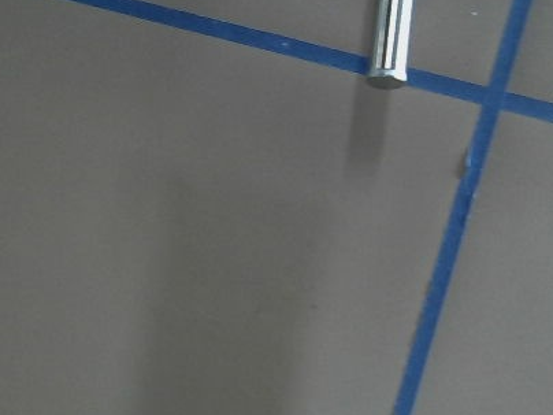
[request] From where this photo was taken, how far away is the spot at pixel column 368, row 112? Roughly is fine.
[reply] The z-distance from the camera to the spot at pixel column 368, row 112 is 358 millimeters.
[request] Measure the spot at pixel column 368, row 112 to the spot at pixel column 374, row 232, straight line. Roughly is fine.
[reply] The Euclidean distance from the spot at pixel column 368, row 112 to the spot at pixel column 374, row 232 measures 67 millimeters.
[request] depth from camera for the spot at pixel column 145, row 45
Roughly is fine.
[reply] Judging by eye, the spot at pixel column 145, row 45 is 374 millimeters from the camera.
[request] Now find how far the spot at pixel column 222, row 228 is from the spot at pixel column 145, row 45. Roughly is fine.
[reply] The estimated distance from the spot at pixel column 222, row 228 to the spot at pixel column 145, row 45 is 116 millimeters.
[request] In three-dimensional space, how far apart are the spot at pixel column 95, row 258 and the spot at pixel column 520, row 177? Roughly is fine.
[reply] The spot at pixel column 95, row 258 and the spot at pixel column 520, row 177 sit about 247 millimeters from each other.
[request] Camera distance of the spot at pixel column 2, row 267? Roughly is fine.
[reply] The distance between the camera and the spot at pixel column 2, row 267 comes out to 382 millimeters.
